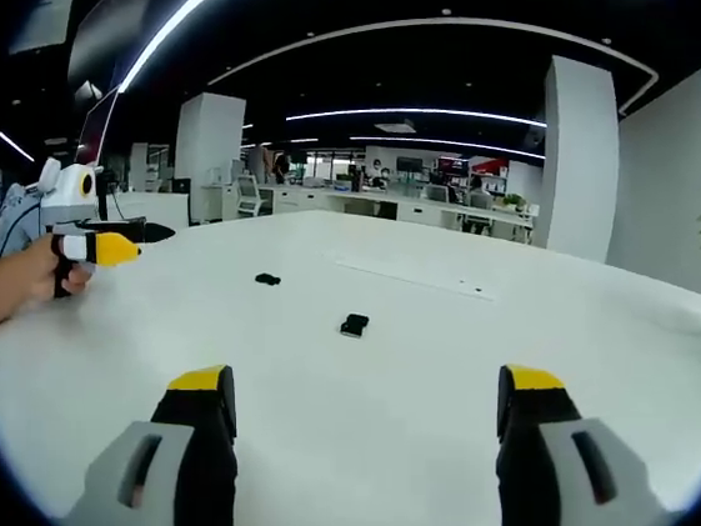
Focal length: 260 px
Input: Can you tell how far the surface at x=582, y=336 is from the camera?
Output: Approx. 21 cm
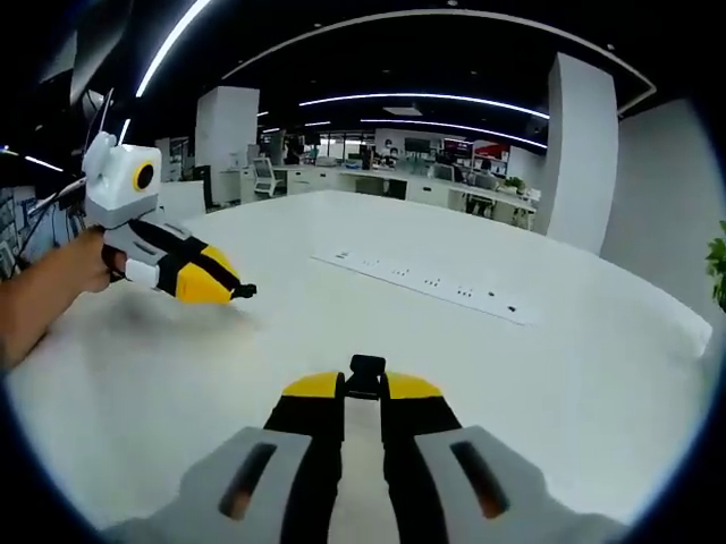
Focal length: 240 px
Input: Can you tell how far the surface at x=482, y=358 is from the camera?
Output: Approx. 17 cm
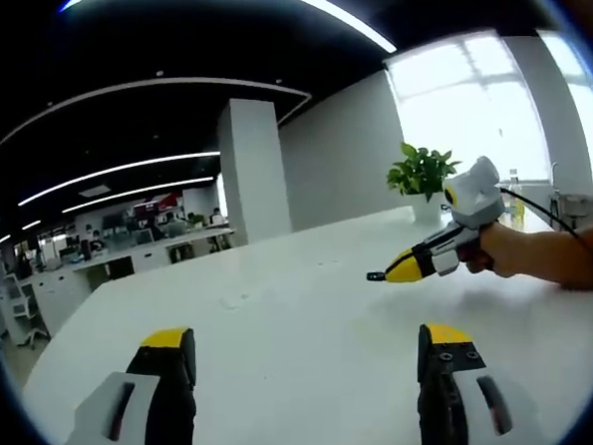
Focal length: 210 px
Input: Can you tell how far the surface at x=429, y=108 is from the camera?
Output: Approx. 182 cm
